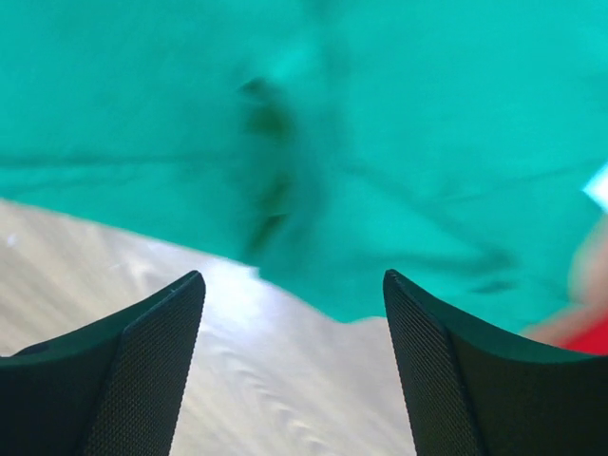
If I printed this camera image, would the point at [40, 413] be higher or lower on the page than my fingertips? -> lower
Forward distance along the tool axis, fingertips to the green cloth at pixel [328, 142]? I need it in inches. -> about 3.3 inches
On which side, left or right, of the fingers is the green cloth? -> right
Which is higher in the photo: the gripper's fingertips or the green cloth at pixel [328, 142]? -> the green cloth at pixel [328, 142]
